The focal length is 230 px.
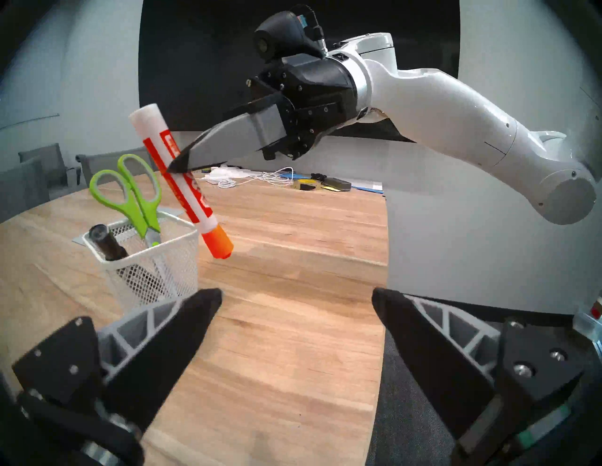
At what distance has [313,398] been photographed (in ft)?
0.60

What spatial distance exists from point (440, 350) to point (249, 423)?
17.1 cm

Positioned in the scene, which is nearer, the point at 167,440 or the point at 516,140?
the point at 167,440

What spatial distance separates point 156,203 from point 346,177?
1.04m

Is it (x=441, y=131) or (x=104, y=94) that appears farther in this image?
(x=104, y=94)

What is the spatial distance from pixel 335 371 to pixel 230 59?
127.8 cm

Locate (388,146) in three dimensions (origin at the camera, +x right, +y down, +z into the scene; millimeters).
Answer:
(430, -410, 1069)

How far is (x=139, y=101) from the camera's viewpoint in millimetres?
1184

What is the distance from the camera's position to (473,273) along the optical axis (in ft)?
3.89

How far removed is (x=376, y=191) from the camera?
0.95m

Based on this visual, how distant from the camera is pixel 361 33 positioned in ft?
2.58

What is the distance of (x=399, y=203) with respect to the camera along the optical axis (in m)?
1.16

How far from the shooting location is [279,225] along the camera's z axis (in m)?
0.54

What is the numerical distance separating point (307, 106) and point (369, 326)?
24.3 cm

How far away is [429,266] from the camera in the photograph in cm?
124.1

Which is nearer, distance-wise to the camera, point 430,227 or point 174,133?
point 430,227

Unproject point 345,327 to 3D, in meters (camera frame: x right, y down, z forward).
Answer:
(0.054, 0.113, 0.263)

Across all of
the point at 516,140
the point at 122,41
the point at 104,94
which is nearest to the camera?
the point at 516,140

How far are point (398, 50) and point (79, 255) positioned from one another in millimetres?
1166

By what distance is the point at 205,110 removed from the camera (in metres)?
1.11

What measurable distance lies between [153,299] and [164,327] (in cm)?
17.2

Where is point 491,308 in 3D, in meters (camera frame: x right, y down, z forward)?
(1.172, 0.474, 1.223)

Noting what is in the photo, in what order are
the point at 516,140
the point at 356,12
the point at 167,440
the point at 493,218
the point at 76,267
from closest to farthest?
the point at 167,440 → the point at 516,140 → the point at 76,267 → the point at 356,12 → the point at 493,218
